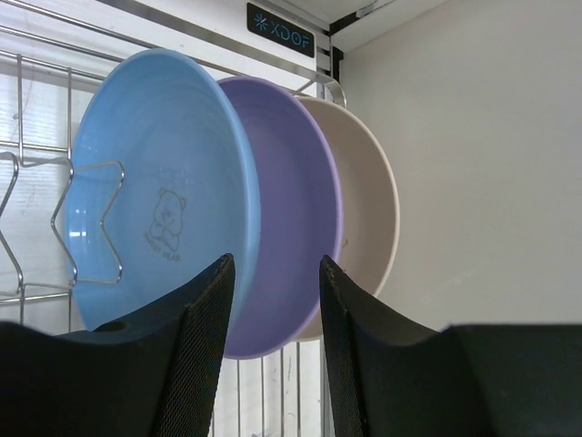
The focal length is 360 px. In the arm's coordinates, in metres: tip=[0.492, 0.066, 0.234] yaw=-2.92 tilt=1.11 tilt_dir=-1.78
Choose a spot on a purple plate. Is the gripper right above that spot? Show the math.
Purple plate: pixel (302, 222)
Spot straight below the gripper: (248, 261)
Error right in the picture ≈ 0.061 m
Error up in the picture ≈ 0.022 m
Picture right, in the arm's axes = (cos(yaw), sin(yaw)) = (cos(-2.92), sin(-2.92)) = (-0.976, -0.220)
Picture up, in the arm's axes = (-sin(yaw), cos(yaw)) = (0.220, -0.976)
Move = error right × picture right + error up × picture up = 0.061 × (-0.976, -0.220) + 0.022 × (0.220, -0.976) = (-0.055, -0.035) m
New position = tip + move = (0.492, 0.066) + (-0.055, -0.035) = (0.437, 0.031) m
Distance to move = √((-0.055)² + (-0.035)²) = 0.065 m
Lined up (within 0.02 m)? 0.065 ≥ 0.02, so no
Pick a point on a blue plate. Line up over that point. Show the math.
Blue plate: pixel (158, 117)
Spot straight below the gripper: (248, 261)
Error right in the picture ≈ -0.014 m
Error up in the picture ≈ 0.086 m
Picture right, in the arm's axes = (cos(yaw), sin(yaw)) = (cos(-2.92), sin(-2.92)) = (-0.976, -0.220)
Picture up, in the arm's axes = (-sin(yaw), cos(yaw)) = (0.220, -0.976)
Move = error right × picture right + error up × picture up = -0.014 × (-0.976, -0.220) + 0.086 × (0.220, -0.976) = (0.033, -0.081) m
New position = tip + move = (0.492, 0.066) + (0.033, -0.081) = (0.525, -0.015) m
Distance to move = √(0.033² + (-0.081)²) = 0.087 m
Lined up already (within 0.02 m)? 0.087 ≥ 0.02, so no
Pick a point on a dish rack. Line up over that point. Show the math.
Dish rack: pixel (37, 167)
Spot straight below the gripper: (248, 261)
Error right in the picture ≈ -0.067 m
Error up in the picture ≈ 0.064 m
Picture right, in the arm's axes = (cos(yaw), sin(yaw)) = (cos(-2.92), sin(-2.92)) = (-0.976, -0.220)
Picture up, in the arm's axes = (-sin(yaw), cos(yaw)) = (0.220, -0.976)
Move = error right × picture right + error up × picture up = -0.067 × (-0.976, -0.220) + 0.064 × (0.220, -0.976) = (0.079, -0.048) m
New position = tip + move = (0.492, 0.066) + (0.079, -0.048) = (0.571, 0.018) m
Distance to move = √(0.079² + (-0.048)²) = 0.092 m
Lined up already (within 0.02 m)? 0.092 ≥ 0.02, so no
